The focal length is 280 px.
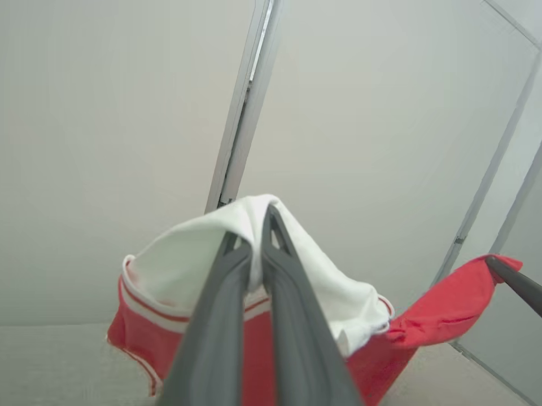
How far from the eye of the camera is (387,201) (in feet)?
3.097

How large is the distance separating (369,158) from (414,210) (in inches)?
12.86

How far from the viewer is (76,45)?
47.1cm

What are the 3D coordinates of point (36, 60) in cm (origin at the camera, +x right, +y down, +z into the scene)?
(-41.9, -25.6, 45.4)

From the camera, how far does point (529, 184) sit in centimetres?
107.7

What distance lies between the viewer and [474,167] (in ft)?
3.528

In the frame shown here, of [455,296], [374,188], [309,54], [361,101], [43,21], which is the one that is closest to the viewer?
[455,296]

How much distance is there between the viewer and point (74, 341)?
0.358 m

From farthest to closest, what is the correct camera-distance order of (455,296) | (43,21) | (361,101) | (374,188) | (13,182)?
(374,188) → (361,101) → (13,182) → (43,21) → (455,296)

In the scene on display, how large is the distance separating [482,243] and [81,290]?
143.5 centimetres

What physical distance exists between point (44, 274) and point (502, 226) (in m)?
1.546

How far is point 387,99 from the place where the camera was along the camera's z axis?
796 mm

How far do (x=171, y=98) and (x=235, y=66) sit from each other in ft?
0.512

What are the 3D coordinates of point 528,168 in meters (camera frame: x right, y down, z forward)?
(1.012, -0.134, 1.067)

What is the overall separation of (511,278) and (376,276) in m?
0.824

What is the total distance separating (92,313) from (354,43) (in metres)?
0.946

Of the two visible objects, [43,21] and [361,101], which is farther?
[361,101]

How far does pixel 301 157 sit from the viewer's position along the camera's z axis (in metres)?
0.753

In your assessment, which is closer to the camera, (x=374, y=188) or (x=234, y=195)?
(x=234, y=195)

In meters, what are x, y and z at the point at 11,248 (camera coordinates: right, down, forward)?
(-0.539, 0.096, 0.539)

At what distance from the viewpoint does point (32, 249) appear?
557 millimetres

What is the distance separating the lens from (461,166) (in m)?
1.040
